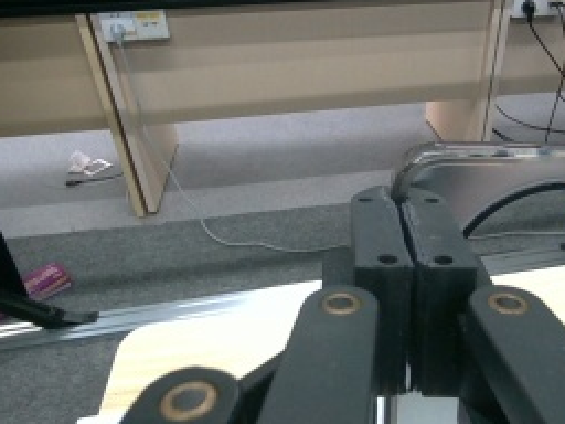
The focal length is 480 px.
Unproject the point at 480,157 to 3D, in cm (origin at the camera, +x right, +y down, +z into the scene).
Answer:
(4.9, -1.3, 11.2)

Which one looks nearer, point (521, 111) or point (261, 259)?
point (261, 259)

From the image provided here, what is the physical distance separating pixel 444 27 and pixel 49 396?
1431mm

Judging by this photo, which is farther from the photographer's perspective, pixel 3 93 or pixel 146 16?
pixel 3 93

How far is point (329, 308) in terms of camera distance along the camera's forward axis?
0.230 ft

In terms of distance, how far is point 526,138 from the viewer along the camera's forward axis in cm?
189.6

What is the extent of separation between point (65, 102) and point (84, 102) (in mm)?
55

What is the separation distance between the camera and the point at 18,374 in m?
1.213

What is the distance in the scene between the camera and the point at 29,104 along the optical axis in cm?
150.4

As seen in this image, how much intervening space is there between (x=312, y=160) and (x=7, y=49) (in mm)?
1057

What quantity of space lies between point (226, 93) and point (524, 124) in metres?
1.332

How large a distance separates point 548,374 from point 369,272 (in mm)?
32

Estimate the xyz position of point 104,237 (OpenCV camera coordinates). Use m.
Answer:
(-0.565, 0.080, 1.651)

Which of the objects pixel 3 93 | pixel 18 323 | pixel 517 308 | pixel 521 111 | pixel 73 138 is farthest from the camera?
pixel 73 138

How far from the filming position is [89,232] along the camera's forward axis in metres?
1.683

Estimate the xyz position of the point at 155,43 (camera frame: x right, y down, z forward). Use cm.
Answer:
(-35.7, -48.5, 141.5)

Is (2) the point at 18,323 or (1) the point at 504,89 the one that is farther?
(1) the point at 504,89

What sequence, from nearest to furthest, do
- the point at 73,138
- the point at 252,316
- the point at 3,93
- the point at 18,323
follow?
the point at 252,316 < the point at 18,323 < the point at 3,93 < the point at 73,138

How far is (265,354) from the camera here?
0.389m

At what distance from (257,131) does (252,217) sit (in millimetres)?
682

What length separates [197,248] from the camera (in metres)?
1.559

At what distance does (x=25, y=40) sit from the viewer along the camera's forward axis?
139.8cm

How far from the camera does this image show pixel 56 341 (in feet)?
4.193
